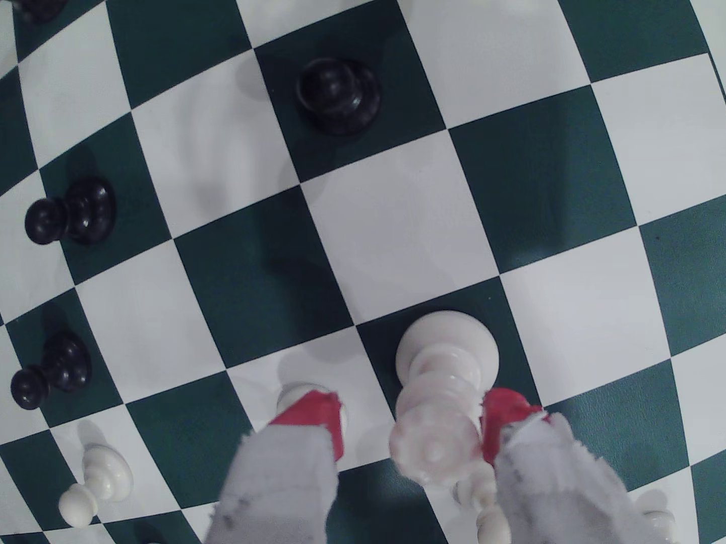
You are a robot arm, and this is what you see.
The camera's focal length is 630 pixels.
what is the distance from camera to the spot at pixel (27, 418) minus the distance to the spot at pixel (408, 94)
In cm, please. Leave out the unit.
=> 3.1
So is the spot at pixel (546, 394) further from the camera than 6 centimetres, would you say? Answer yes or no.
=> Yes.
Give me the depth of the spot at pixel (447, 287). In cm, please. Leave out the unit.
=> 14.9
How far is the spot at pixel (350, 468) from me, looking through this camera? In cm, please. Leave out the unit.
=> 16.2
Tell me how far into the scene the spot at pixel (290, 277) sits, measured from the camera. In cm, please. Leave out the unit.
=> 15.3
